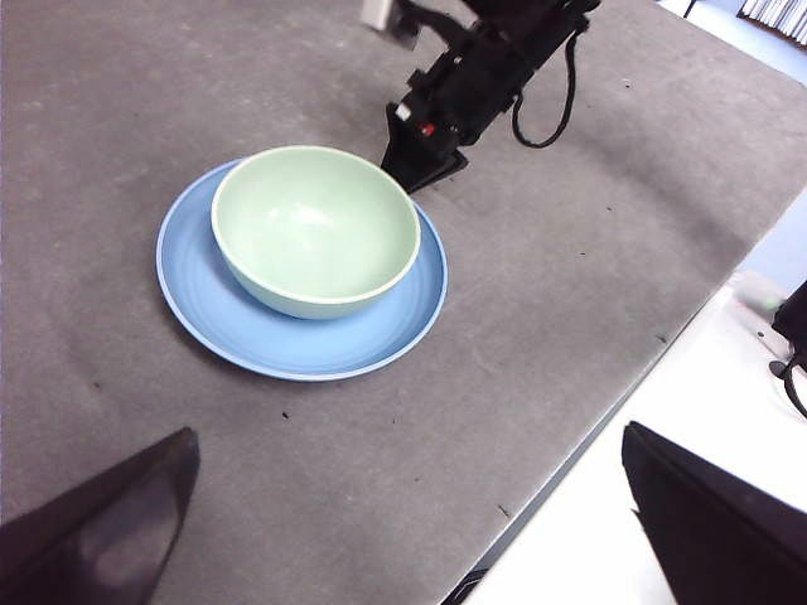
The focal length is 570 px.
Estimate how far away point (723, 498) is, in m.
0.09
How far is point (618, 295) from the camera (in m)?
0.51
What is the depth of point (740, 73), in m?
0.83
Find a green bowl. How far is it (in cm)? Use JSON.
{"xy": [318, 230], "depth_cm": 46.2}
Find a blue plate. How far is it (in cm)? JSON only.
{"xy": [279, 345], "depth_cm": 41.2}
